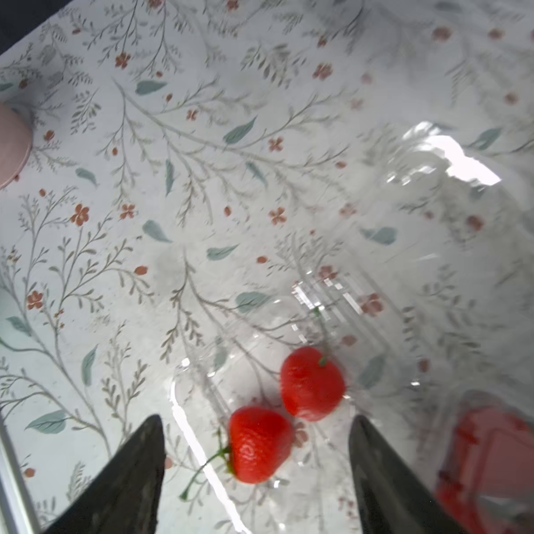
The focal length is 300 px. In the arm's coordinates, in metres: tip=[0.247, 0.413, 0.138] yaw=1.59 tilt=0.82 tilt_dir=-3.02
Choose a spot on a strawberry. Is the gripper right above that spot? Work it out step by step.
Strawberry: pixel (310, 375)
Where the gripper would land: (280, 407)
Gap right in the image ≈ 0.019 m
Gap up in the image ≈ 0.018 m
Image right, in the arm's axes = (cos(yaw), sin(yaw)) = (cos(1.59), sin(1.59)) = (-0.019, 1.000)
Image up, in the arm's axes = (-sin(yaw), cos(yaw)) = (-1.000, -0.019)
Move = gap right * image right + gap up * image up = 0.019 * (-0.019, 1.000) + 0.018 * (-1.000, -0.019) = (-0.018, 0.019) m
Target = tip + move = (0.247, 0.413) + (-0.018, 0.019) = (0.229, 0.432) m
Length of the move = sqrt((-0.018)^2 + 0.019^2) = 0.026 m
Lined up (within 0.02 m)? 0.026 >= 0.02, so no
